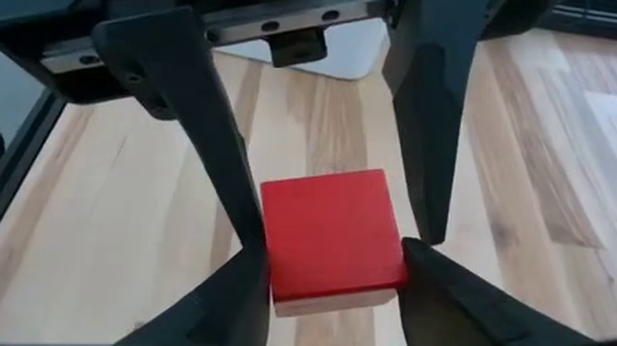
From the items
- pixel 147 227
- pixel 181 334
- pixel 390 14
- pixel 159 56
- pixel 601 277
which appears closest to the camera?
pixel 181 334

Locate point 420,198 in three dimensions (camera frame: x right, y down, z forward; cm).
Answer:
(3.2, 0.8, 13.0)

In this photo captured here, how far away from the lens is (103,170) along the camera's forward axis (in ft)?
0.967

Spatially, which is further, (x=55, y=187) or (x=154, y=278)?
(x=55, y=187)

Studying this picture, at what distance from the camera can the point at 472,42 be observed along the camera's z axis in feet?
0.415

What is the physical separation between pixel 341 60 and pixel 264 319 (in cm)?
31.4

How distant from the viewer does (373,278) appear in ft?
0.322

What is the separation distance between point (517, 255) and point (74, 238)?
0.288m

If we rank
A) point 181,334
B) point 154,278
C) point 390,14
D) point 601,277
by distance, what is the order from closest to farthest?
point 181,334 → point 390,14 → point 154,278 → point 601,277

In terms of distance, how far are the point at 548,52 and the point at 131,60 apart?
1.560ft

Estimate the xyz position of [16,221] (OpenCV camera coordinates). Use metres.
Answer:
(-0.179, 0.030, 0.260)

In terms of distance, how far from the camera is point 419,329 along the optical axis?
0.088 meters

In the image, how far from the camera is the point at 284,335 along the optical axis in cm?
24.4

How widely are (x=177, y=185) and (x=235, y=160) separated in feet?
0.615

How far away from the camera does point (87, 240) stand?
10.25 inches

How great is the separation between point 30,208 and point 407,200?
0.251m

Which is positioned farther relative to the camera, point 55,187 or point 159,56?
point 55,187

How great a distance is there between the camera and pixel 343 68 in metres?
0.384

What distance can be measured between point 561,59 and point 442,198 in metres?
0.434

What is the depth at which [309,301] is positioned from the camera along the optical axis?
0.100m

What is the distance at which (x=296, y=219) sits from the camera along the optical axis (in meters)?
0.105

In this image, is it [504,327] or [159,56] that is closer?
[504,327]

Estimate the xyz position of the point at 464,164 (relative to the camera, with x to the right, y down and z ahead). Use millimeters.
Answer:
(122, -6, 353)
